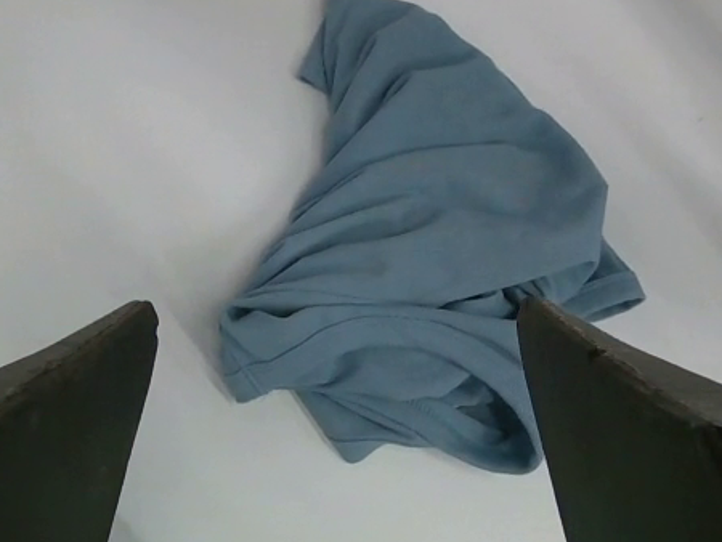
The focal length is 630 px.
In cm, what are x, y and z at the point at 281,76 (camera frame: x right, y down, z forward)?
(-5.3, -13.1, 41.2)

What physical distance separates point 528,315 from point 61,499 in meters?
0.101

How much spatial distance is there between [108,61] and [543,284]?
12.00 inches

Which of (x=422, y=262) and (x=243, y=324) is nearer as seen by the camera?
(x=243, y=324)

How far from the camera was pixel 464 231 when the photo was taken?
370 mm

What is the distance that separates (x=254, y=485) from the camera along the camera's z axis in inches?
14.37

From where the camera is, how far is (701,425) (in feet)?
0.255

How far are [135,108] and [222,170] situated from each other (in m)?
0.067

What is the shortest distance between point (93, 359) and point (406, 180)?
0.965ft

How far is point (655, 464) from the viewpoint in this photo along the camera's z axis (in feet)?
0.289

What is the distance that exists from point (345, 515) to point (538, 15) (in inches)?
14.89

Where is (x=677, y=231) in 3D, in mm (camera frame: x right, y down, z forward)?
(231, -29, 462)

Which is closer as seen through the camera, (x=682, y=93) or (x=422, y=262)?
(x=422, y=262)

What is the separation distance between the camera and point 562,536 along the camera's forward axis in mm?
402

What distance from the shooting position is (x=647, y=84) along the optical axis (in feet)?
1.573

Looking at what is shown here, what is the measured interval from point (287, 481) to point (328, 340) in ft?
0.298

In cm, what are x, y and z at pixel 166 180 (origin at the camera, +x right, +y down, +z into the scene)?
(-12.1, -5.6, 38.3)

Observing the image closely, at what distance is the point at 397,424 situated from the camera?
14.67 inches

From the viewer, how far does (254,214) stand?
392 mm

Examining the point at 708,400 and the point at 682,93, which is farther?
the point at 682,93

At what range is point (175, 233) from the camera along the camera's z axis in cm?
37.9

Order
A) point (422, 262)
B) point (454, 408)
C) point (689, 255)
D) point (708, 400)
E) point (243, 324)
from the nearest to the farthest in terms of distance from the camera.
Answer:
point (708, 400)
point (243, 324)
point (422, 262)
point (454, 408)
point (689, 255)

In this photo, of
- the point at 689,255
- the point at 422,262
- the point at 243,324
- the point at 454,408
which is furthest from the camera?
the point at 689,255
